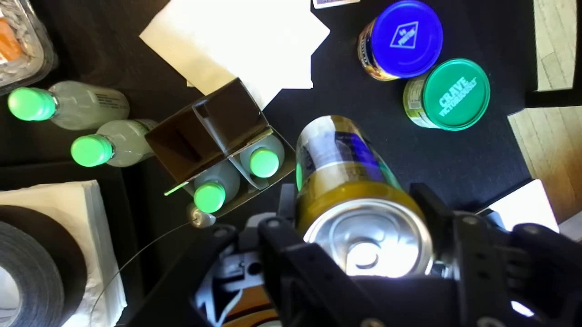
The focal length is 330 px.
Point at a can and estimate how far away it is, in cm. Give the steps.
Position in the image: (401, 37)
Opposite edges: (378, 16), (426, 71)
Apparent span = sqrt((426 - 378)**2 + (71 - 16)**2) = 73 px
Actual span ~ 8.6 cm
Depth = focal length * actual span / apparent span = 330 * 8.6 / 73 = 38.9 cm
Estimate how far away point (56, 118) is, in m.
0.304
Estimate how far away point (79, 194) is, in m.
0.352
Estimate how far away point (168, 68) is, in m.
0.421
